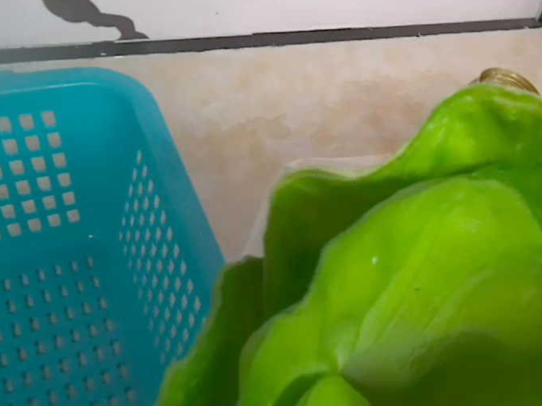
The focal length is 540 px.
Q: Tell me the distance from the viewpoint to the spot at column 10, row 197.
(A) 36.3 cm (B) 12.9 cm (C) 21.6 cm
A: (A) 36.3 cm
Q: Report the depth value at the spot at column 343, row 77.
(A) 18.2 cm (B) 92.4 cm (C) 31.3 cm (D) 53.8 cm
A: (D) 53.8 cm
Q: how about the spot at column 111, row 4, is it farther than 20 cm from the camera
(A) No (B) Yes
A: (B) Yes
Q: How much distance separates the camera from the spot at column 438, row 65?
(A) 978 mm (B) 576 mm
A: (B) 576 mm
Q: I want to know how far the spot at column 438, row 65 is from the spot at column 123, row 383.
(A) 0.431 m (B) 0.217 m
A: (A) 0.431 m
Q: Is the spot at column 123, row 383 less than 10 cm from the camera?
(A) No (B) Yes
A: (A) No
